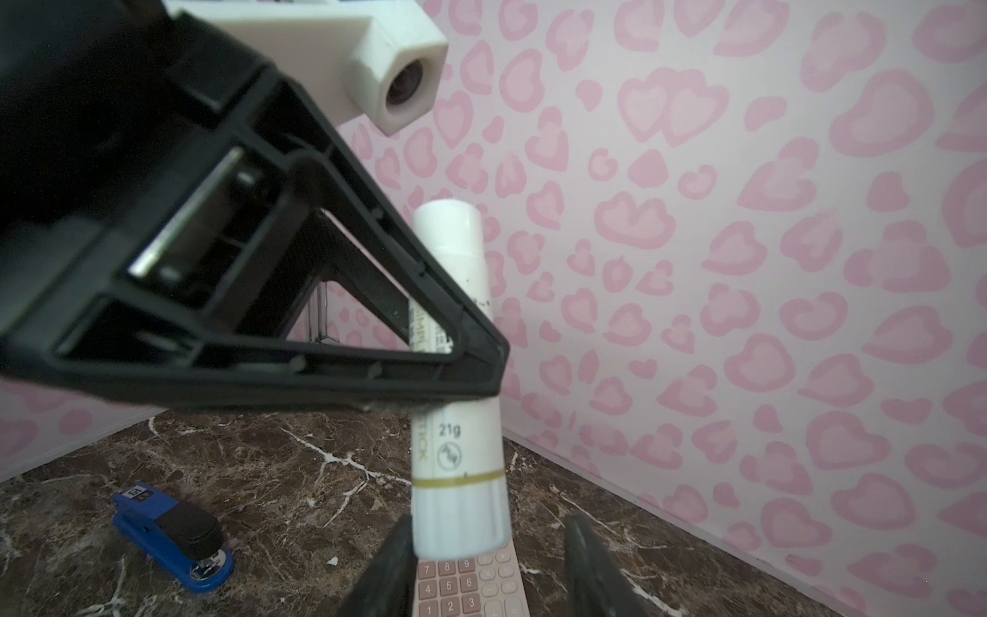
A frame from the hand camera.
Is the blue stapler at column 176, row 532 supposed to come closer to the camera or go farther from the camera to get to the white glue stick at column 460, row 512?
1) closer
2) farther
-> 1
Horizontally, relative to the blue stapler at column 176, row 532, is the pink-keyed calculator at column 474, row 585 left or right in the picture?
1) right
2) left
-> 1
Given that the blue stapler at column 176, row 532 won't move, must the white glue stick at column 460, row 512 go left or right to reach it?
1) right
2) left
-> 2
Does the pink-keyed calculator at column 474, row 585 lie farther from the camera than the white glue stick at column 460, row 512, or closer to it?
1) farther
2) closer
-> 1
